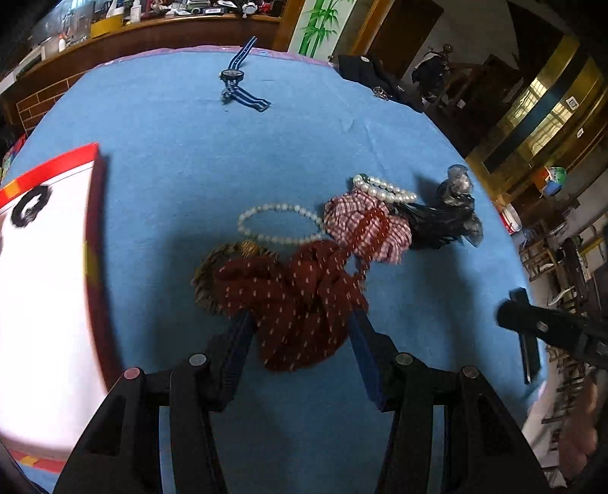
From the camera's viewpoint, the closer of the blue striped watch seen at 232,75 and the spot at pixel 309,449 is the spot at pixel 309,449.
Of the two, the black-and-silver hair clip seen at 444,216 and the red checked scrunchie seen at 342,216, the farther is the black-and-silver hair clip.
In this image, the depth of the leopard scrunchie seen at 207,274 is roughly 0.15 metres.
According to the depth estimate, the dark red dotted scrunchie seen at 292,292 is 0.13 metres from the camera.
